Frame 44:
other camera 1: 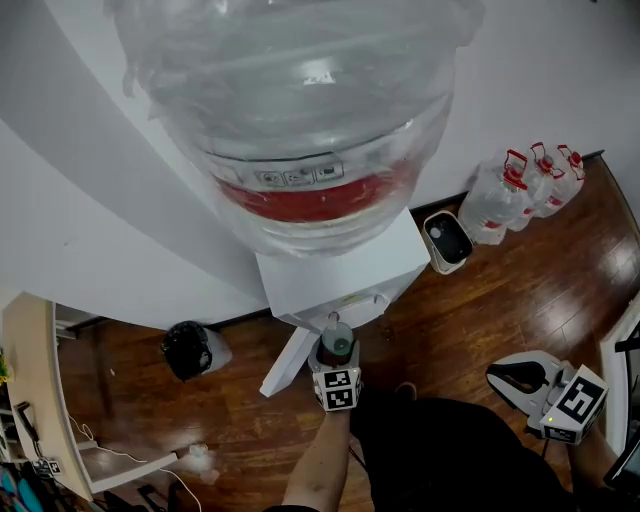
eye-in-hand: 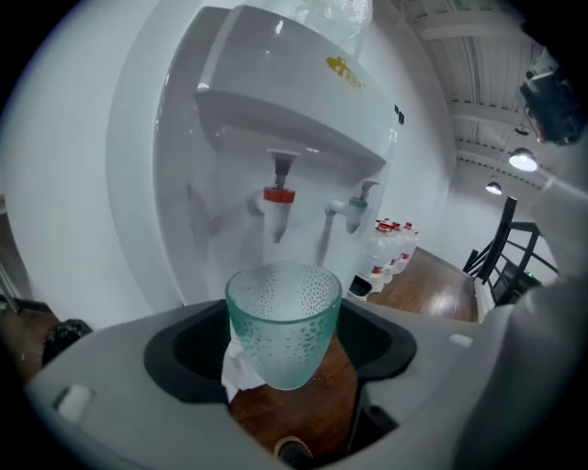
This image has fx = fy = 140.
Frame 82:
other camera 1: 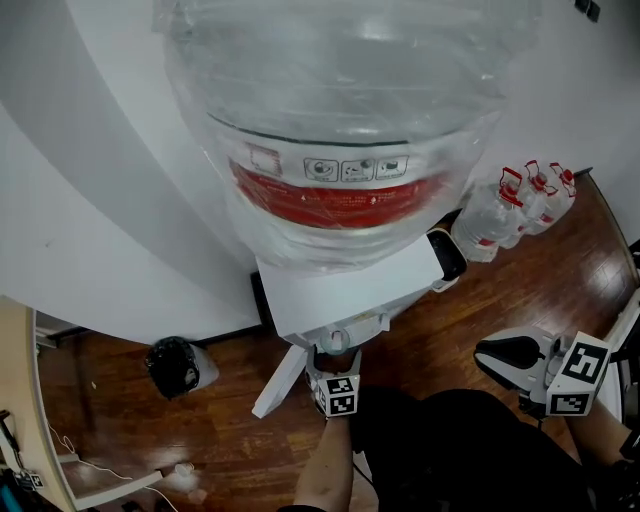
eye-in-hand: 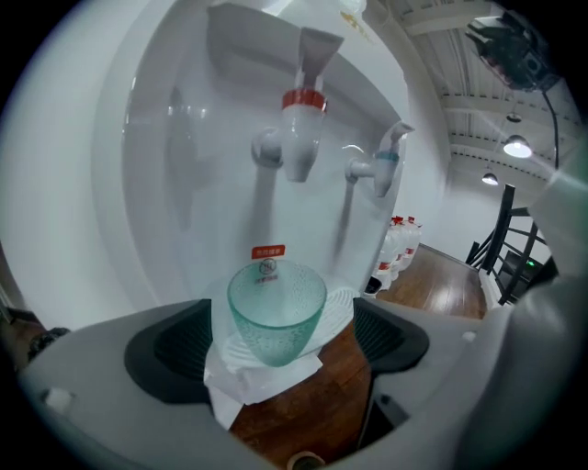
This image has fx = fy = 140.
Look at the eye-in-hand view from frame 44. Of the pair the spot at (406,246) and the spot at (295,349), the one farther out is the spot at (406,246).
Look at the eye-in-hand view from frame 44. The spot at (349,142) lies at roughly 15 cm from the camera.
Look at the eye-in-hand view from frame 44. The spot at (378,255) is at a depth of 95 cm.
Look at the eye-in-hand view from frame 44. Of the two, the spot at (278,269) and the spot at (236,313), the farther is the spot at (278,269).
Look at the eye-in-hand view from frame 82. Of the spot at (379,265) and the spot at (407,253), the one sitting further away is the spot at (407,253).
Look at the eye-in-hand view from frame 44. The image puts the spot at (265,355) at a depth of 6 cm.
